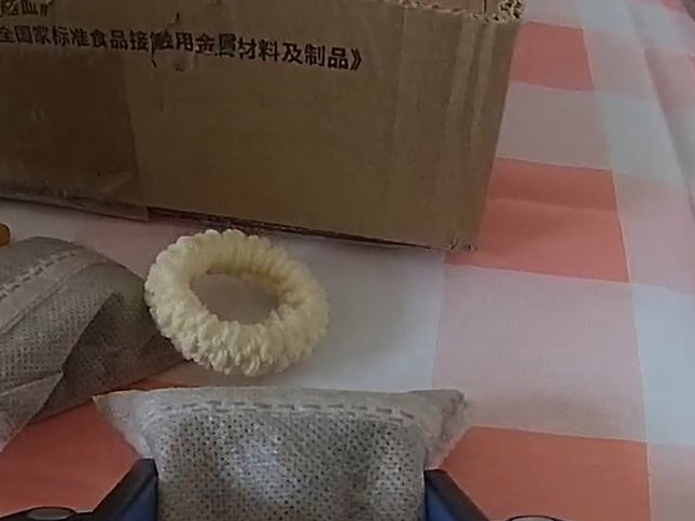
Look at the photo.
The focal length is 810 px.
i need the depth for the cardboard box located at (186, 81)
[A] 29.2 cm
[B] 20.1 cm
[B] 20.1 cm
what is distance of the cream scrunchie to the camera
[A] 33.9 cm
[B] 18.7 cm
[B] 18.7 cm
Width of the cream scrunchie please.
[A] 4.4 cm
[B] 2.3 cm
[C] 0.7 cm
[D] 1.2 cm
[A] 4.4 cm
